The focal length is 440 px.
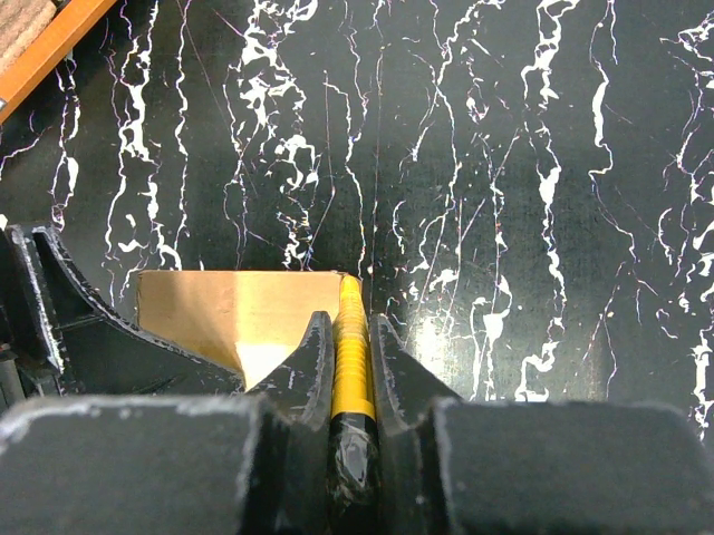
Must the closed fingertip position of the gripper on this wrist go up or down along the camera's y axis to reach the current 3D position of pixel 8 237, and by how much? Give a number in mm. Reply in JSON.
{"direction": "up", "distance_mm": 31}

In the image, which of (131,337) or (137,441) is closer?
(137,441)

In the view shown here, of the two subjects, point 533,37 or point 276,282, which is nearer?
point 276,282

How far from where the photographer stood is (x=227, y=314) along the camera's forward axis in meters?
0.23

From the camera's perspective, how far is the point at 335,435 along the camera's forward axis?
0.09 meters

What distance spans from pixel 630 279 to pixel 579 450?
1.080 feet

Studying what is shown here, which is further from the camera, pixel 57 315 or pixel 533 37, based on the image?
pixel 533 37

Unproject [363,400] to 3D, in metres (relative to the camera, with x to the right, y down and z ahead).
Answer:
(0.000, 0.029, 0.100)

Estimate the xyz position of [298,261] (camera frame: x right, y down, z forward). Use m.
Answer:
(-0.047, -0.008, 0.329)

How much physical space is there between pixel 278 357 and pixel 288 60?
0.784 feet

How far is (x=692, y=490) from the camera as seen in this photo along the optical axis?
0.03m

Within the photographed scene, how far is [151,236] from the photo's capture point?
13.33 inches

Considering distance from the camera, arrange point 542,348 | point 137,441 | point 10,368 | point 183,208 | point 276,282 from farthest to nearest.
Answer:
point 183,208 > point 542,348 > point 276,282 > point 10,368 > point 137,441

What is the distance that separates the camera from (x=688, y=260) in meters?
0.31

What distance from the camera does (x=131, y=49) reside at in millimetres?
349

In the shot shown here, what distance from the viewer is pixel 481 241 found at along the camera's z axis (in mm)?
319

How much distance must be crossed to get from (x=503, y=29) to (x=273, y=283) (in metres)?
0.26

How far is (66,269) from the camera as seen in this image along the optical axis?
0.482ft

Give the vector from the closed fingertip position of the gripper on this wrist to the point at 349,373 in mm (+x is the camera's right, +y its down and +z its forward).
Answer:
(-1, 6, -39)

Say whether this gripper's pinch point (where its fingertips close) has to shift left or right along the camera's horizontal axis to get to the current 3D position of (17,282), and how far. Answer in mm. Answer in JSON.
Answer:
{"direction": "left", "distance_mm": 114}

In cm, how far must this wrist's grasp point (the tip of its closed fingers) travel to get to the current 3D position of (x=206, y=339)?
11.1

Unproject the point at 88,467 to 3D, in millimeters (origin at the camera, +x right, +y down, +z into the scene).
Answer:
(-20, 14, 31)

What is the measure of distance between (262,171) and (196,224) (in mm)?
66

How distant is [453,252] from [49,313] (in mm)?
248

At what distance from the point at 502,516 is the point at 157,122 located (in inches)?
15.06

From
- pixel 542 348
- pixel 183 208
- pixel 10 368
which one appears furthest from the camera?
pixel 183 208

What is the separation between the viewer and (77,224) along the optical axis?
0.34 metres
